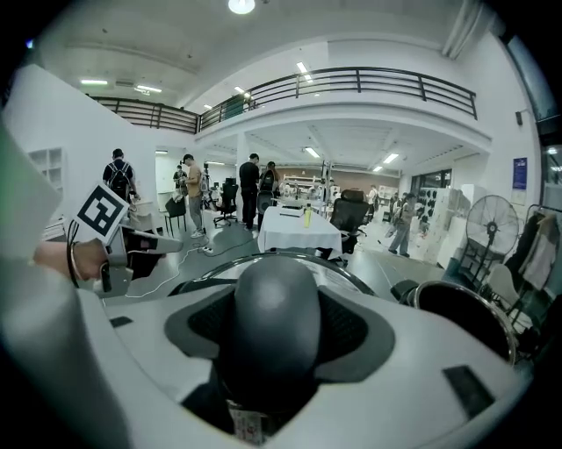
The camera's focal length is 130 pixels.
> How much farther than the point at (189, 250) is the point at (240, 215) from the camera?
1.57m
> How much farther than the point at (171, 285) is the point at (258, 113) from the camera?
1.34m
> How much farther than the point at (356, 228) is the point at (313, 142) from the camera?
2.28m
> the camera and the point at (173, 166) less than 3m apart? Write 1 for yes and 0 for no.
0
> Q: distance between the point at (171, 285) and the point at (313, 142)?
4.87m
